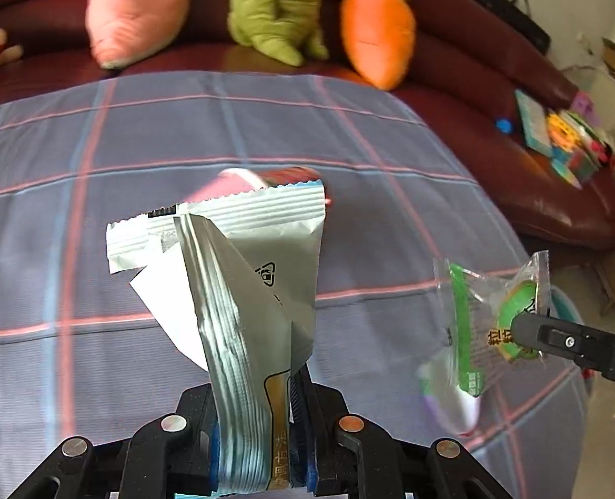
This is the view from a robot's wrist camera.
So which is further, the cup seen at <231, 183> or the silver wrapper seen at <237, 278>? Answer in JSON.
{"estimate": "cup"}
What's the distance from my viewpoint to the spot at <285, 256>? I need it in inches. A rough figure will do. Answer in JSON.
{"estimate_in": 4}
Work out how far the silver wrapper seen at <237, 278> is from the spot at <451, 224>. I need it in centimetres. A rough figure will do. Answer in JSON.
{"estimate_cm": 35}
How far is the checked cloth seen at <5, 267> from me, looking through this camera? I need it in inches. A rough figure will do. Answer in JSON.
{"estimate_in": 7}
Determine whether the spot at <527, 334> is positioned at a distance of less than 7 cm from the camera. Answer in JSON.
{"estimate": false}
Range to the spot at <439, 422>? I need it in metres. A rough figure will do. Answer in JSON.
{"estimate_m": 0.21}
